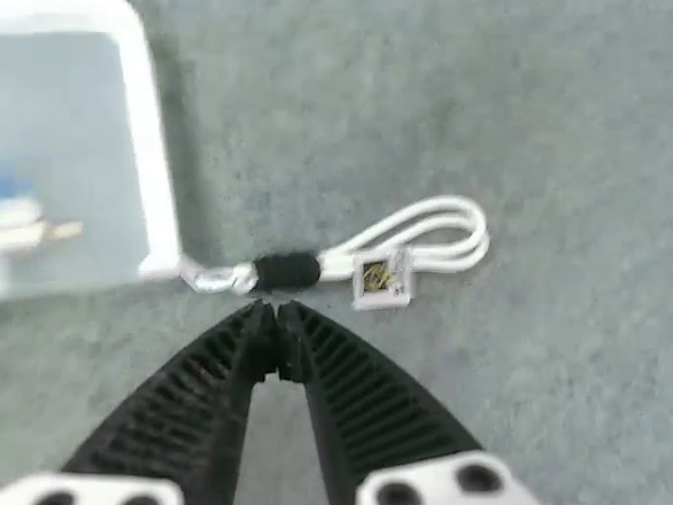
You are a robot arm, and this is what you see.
The pouch at (62, 138) has a depth from the camera of 9.2in.
The camera sees pixel (490, 140) at a depth of 10.9in.
Straight-line distance, pixel (323, 201) to the pouch at (62, 138): 4.8in.
Weighing pixel (126, 488) against pixel (0, 348) for camera distance, the nearer is pixel (126, 488).
The estimated distance from pixel (126, 488) to pixel (0, 348) is 7.1in.
From the viewpoint of this photo, pixel (419, 488) is 3.0in away.
